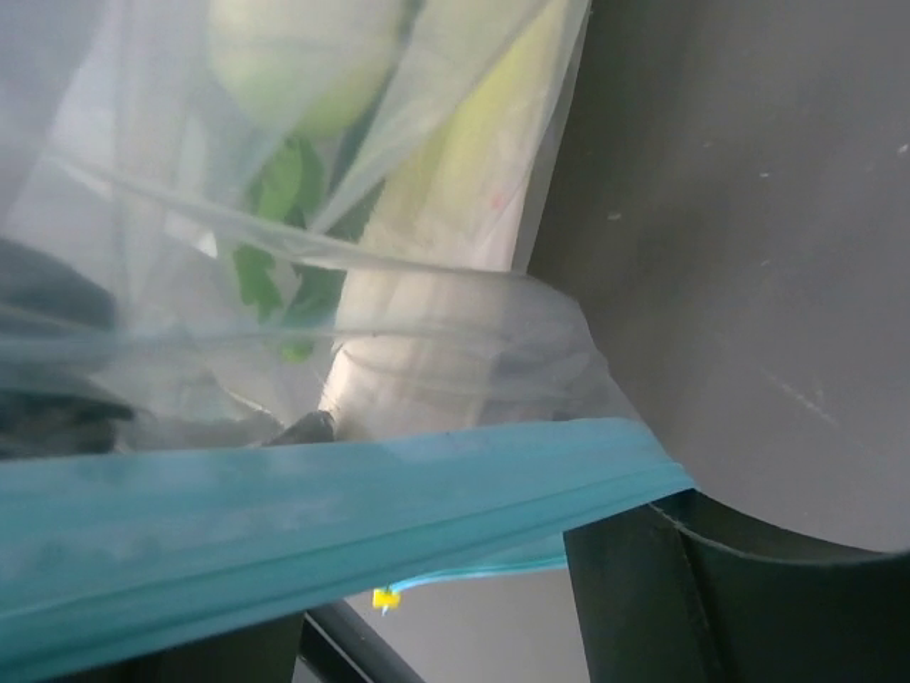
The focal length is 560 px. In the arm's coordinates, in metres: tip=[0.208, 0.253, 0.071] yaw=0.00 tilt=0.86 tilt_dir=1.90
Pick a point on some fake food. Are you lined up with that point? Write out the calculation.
Fake food: at (427, 335)
Where the gripper would land if lowered vertically: (492, 394)
Offset right in the picture ≈ -0.021 m
Offset up in the picture ≈ 0.020 m
Picture right, in the arm's axes = (cos(yaw), sin(yaw)) = (cos(0.00), sin(0.00)) = (1.000, 0.000)
Picture up, in the arm's axes = (-sin(yaw), cos(yaw)) = (0.000, 1.000)
Move = offset right × picture right + offset up × picture up = -0.021 × (1.000, 0.000) + 0.020 × (0.000, 1.000) = (-0.021, 0.020) m
Goal = tip + move = (0.208, 0.253) + (-0.021, 0.020) = (0.187, 0.273) m
Length of the move = √((-0.021)² + 0.020²) = 0.029 m
Lined up (within 0.02 m)? 0.029 ≥ 0.02, so no
